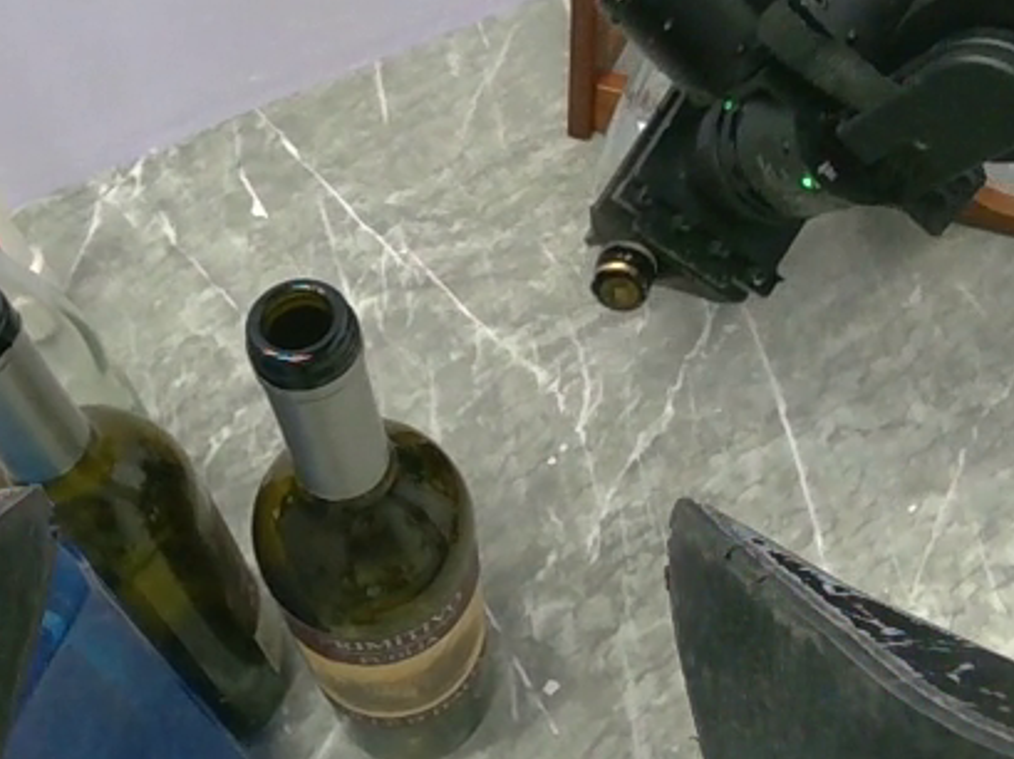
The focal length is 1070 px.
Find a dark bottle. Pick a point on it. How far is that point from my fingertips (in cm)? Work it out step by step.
Where the fingertips would meet: pixel (357, 519), depth ≈ 14.9 cm
Dark bottle: pixel (363, 529), depth ≈ 33.1 cm
Ahead = object depth − fingertip depth = 33.1 − 14.9 = 18.2 cm
Right of the fingertips ≈ -0.6 cm
Down from the fingertips ≈ 2.4 cm
Total distance = √(ahead² + right² + down²) = √(18.2² + (-0.6)² + 2.4²) = 18.4 cm
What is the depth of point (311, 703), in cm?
50.9
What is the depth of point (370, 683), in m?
0.382
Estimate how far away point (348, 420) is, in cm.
28.6
